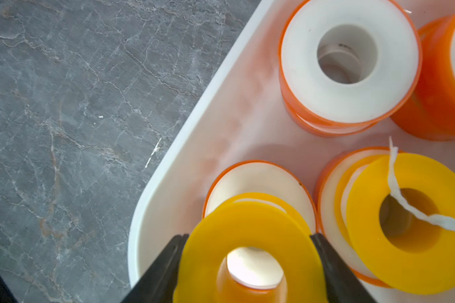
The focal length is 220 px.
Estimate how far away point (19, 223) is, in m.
0.190
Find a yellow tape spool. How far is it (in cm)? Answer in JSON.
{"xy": [246, 222], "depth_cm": 8.2}
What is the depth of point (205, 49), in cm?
18.9
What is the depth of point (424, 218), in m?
0.104
